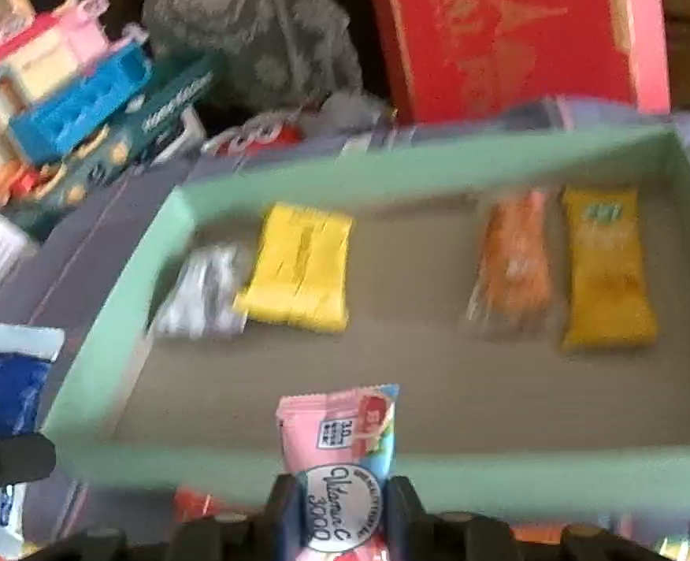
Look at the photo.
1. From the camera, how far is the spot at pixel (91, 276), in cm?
approximately 51.0cm
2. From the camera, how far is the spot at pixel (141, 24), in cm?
approximately 117.1cm
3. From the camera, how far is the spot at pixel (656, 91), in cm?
approximately 58.7cm
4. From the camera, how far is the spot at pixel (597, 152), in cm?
approximately 36.0cm
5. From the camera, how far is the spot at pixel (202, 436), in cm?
approximately 33.4cm
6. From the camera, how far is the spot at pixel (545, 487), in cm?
approximately 21.9cm
